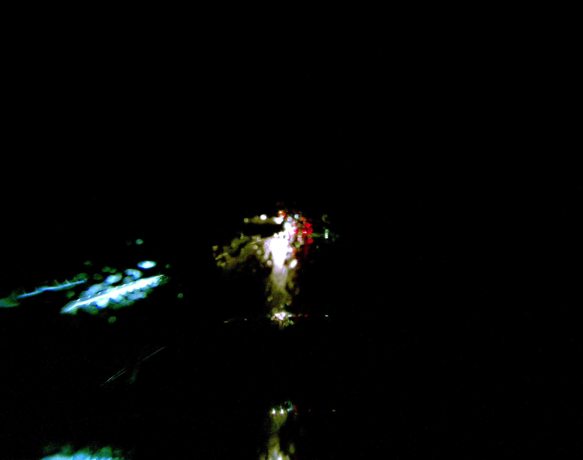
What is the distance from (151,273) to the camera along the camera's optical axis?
4.22 meters

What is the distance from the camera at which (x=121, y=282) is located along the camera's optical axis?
4053mm

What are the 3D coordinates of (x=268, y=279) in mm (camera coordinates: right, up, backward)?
(-850, -1553, -6821)

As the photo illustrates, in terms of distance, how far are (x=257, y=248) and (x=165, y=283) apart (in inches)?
811

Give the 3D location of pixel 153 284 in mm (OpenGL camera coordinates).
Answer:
(-2485, -973, -3826)

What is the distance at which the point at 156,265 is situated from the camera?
409 centimetres

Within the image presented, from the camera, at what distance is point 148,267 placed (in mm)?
4286

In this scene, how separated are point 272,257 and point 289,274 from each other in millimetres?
4515

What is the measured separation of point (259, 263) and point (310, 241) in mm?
15659

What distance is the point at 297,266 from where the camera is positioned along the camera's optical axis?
8.93 metres

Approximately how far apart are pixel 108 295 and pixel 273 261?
6811 millimetres

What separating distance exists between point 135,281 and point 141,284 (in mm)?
150

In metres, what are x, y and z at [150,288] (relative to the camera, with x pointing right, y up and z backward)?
(-2.74, -1.11, -4.12)

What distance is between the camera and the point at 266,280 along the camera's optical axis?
22.2 feet

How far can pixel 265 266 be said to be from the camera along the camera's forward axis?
8810 mm

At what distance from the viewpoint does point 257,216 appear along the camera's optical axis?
2481 cm

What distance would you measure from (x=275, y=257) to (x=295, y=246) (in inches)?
515

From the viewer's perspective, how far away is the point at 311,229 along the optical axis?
2451 centimetres
